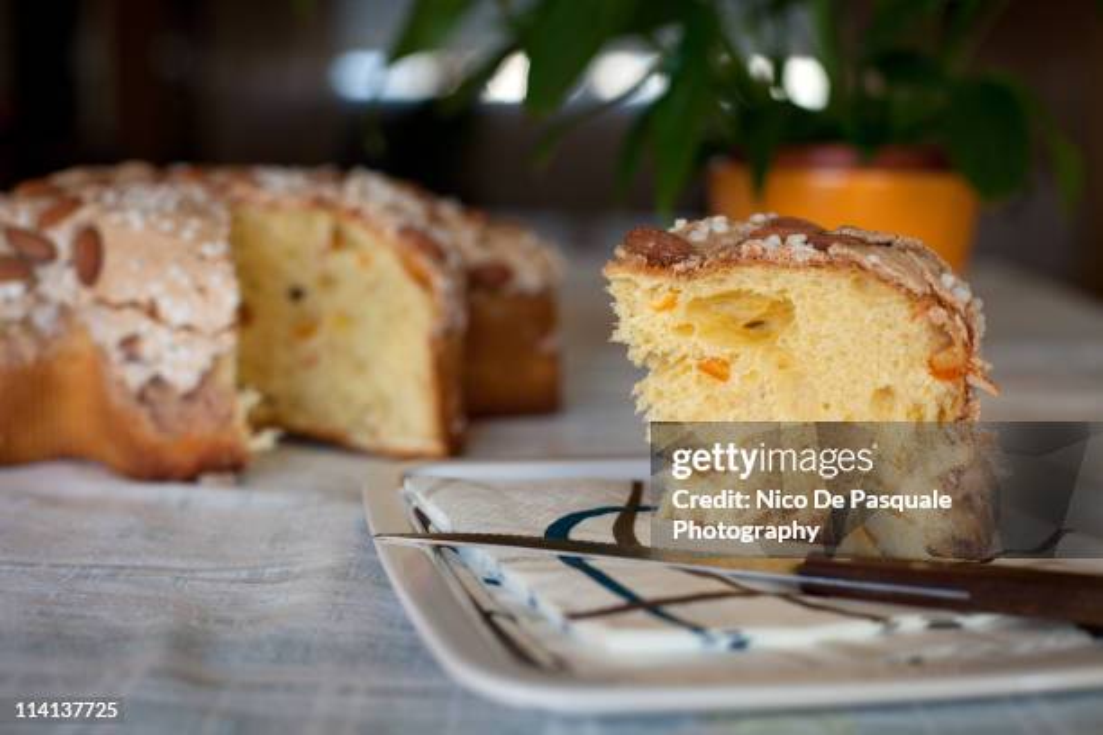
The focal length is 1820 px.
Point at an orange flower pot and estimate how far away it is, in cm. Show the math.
Position in the image: (856, 195)
Endpoints: (709, 173), (975, 209)
Span in the image = √((975 − 709)² + (209 − 173)²) = 268 px
True span ≈ 13.0 cm
Depth = focal length × true span ÷ span in the image = 1820 × 13.0 ÷ 268 = 88.3 cm
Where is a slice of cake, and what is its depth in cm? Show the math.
Position in the image: (793, 323)
Endpoints: (613, 298), (977, 344)
Span in the image = √((977 − 613)² + (344 − 298)²) = 367 px
True span ≈ 10.4 cm
Depth = focal length × true span ÷ span in the image = 1820 × 10.4 ÷ 367 = 51.6 cm
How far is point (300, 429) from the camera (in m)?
0.72
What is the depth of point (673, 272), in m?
0.51
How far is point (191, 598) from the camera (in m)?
0.51
